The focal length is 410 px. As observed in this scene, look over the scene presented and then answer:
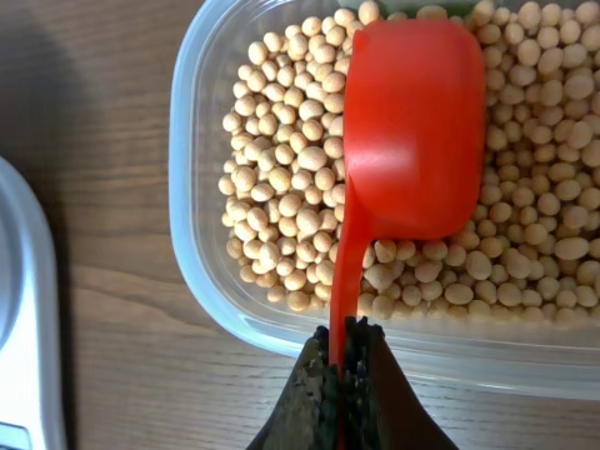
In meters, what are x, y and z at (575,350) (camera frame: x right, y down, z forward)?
(0.070, 0.032, 0.097)

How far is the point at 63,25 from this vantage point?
0.808 feet

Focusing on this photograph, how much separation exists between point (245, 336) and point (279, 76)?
83 millimetres

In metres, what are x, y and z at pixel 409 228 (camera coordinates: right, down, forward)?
(0.030, 0.001, 0.109)

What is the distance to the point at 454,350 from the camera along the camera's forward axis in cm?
10.4

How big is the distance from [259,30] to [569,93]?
0.313ft

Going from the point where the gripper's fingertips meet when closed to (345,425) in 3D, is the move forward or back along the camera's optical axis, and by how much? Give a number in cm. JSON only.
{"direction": "back", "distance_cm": 3.0}

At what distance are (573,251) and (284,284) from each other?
8.6cm

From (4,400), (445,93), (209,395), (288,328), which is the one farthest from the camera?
(4,400)

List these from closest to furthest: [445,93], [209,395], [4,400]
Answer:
[445,93] < [209,395] < [4,400]

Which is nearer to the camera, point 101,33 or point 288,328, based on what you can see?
point 288,328

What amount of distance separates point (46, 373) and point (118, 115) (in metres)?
0.149

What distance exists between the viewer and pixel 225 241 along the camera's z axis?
5.35 inches

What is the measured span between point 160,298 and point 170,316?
12mm

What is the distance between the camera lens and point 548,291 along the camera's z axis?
0.110m

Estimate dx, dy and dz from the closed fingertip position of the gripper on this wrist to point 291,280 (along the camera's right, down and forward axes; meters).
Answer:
(-0.010, -0.017, 0.032)

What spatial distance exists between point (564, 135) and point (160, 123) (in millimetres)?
189

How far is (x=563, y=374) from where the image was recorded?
0.312ft

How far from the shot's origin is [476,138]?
0.102 meters

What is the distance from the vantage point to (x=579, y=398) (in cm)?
9.3

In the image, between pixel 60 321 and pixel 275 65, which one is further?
pixel 60 321

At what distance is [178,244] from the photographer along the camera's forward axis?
130 millimetres

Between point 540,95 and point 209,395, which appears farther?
point 209,395

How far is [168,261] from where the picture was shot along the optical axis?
0.732 ft

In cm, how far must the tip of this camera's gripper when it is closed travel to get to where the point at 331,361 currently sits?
1.1

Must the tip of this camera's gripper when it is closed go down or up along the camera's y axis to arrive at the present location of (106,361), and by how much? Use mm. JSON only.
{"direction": "down", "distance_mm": 44}

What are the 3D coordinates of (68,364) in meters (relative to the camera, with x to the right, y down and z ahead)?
(-0.138, 0.084, 0.253)
